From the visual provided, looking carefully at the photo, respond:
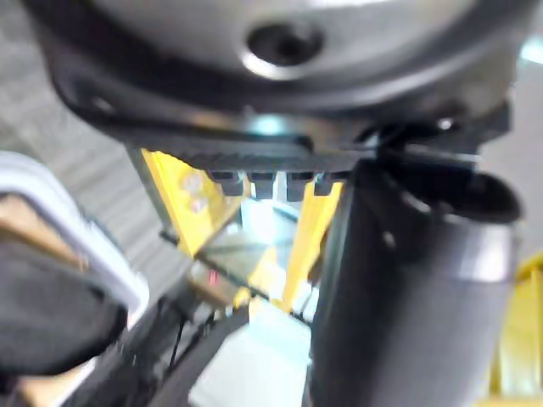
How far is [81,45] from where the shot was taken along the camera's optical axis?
40 mm

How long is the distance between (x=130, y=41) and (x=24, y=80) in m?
0.89

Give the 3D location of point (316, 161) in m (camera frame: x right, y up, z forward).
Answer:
(0.010, 0.016, 0.070)

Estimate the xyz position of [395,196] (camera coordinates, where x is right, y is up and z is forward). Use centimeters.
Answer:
(2.2, 0.4, 4.8)

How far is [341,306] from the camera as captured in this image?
6.0 cm

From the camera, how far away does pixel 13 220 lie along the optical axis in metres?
0.26

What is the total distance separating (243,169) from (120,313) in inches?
18.69

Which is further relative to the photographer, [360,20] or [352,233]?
[352,233]

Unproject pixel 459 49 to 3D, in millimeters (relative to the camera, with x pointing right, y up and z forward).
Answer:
(27, 26, 38)

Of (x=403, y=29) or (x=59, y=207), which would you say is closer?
(x=403, y=29)

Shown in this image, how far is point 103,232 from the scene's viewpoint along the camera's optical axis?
39.2 centimetres

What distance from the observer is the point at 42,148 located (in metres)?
0.72

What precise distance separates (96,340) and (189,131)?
498 millimetres

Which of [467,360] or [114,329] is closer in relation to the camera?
[467,360]

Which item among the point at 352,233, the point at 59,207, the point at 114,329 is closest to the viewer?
the point at 352,233

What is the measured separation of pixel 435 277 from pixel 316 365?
4.6cm

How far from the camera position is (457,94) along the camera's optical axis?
0.04m

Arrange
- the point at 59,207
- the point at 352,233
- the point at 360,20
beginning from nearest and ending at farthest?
the point at 360,20 → the point at 352,233 → the point at 59,207

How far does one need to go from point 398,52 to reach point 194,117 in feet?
0.12

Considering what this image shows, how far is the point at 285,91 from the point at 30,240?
14.34 inches

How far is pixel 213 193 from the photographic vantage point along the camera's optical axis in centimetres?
91.4

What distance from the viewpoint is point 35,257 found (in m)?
0.27

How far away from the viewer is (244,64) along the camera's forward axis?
4.2cm
